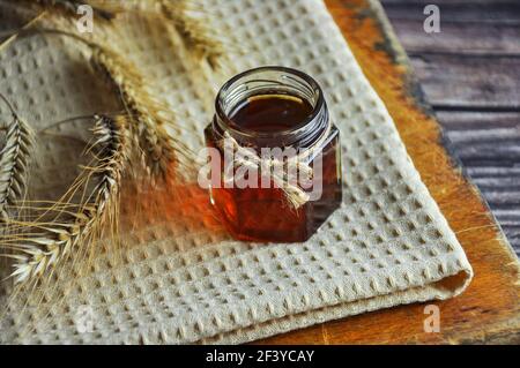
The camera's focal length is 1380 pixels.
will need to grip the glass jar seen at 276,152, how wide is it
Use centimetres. 5.3 centimetres wide.
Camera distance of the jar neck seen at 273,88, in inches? Close to 23.0 inches.
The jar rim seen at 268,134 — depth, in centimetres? Looks like 54.6 centimetres.
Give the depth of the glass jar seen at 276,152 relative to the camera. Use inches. 21.9 inches from the camera.
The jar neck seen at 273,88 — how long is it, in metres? Looks like 0.046 metres.
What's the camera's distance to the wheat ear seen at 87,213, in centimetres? That's 56.3 centimetres.
